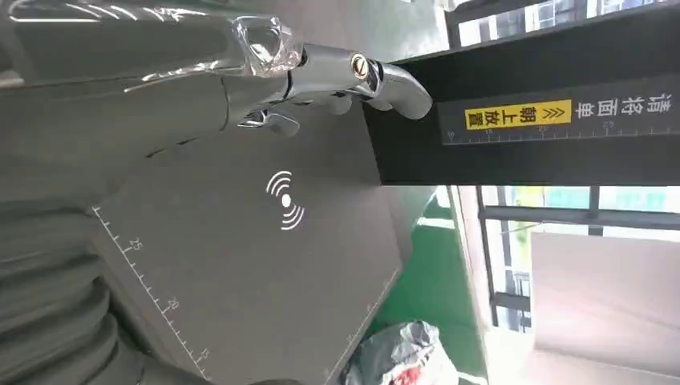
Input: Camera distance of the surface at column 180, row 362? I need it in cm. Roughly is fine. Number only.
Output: 22
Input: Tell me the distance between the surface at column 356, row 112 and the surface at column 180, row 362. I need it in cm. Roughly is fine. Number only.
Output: 32
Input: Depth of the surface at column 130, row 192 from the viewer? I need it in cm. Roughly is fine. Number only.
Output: 19
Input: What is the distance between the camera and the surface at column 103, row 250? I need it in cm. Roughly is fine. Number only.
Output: 18
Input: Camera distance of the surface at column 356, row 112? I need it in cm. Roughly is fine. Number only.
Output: 43
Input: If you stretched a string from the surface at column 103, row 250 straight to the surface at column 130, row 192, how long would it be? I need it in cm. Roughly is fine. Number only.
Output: 3
